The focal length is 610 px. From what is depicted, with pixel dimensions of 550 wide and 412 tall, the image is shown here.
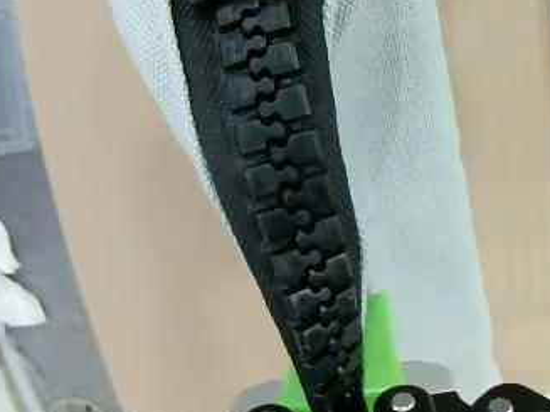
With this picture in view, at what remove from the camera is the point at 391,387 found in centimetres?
11.3

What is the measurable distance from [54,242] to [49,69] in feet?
3.654

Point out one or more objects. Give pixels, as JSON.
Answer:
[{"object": "pouch", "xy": [412, 73]}]

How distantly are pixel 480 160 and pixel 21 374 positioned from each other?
5.364ft

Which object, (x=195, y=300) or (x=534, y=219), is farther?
(x=195, y=300)

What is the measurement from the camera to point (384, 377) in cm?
11.9

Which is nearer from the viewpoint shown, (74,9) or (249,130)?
(249,130)

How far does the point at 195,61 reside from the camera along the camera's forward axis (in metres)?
0.107

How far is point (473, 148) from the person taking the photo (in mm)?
464

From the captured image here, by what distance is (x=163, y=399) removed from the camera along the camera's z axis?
23.09 inches

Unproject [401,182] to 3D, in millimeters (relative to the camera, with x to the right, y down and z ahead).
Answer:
(34, -6, 161)

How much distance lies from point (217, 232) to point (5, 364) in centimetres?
146.9

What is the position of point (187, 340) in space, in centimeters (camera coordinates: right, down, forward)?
(-8.2, 12.5, 55.7)

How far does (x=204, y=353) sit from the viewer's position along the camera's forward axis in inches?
22.06

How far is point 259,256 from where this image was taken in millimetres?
112

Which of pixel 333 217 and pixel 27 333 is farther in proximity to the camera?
pixel 27 333

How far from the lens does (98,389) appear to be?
1.690m

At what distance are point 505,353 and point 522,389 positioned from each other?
0.460 metres
